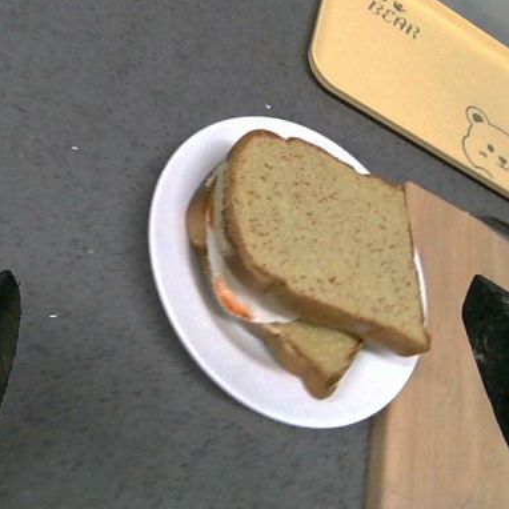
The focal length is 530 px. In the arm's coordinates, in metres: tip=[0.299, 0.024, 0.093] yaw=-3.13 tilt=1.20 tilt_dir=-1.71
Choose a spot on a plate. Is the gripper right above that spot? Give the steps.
Plate: pixel (232, 356)
Where the gripper would land: (47, 470)
Offset right in the image ≈ 0.086 m
Offset up in the image ≈ 0.058 m
Image right, in the arm's axes = (cos(yaw), sin(yaw)) = (cos(-3.13), sin(-3.13)) = (-1.000, -0.012)
Image up, in the arm's axes = (-sin(yaw), cos(yaw)) = (0.012, -1.000)
Move = offset right * image right + offset up * image up = 0.086 * (-1.000, -0.012) + 0.058 * (0.012, -1.000) = (-0.085, -0.059) m
New position = tip + move = (0.299, 0.024) + (-0.085, -0.059) = (0.214, -0.035) m
Length of the move = sqrt((-0.085)^2 + (-0.059)^2) = 0.103 m
Lined up (within 0.02 m)? 0.103 >= 0.02, so no
